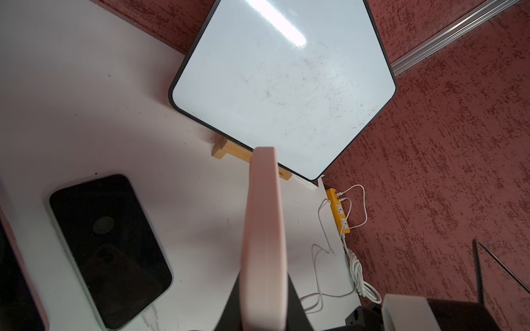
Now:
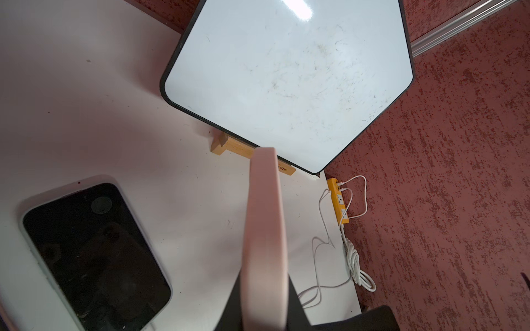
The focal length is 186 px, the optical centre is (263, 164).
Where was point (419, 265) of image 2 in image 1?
[423, 273]
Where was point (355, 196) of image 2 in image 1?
[355, 205]
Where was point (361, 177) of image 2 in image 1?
[359, 186]
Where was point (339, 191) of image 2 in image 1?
[339, 201]
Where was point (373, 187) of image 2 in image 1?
[372, 195]
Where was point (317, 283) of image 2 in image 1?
[318, 290]
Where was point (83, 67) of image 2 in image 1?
[104, 80]
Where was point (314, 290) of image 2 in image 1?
[315, 297]
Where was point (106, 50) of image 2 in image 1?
[124, 68]
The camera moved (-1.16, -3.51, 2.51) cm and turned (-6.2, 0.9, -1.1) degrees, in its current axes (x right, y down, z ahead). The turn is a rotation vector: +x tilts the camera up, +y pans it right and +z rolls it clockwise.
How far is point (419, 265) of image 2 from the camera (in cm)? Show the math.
Match in image 1: (423, 273)
Lens distortion: small, but non-square pixels can throw off triangulation
Depth ≈ 56.4 cm
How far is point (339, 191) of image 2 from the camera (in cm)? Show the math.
Match in image 1: (339, 201)
Lens distortion: small
Without the rotation = (339, 201) rotated by (6.2, -0.9, 1.1) degrees = (334, 182)
Disparity in y = 182 - 191 = -9 px, too small to triangulate
Depth ≈ 70.8 cm
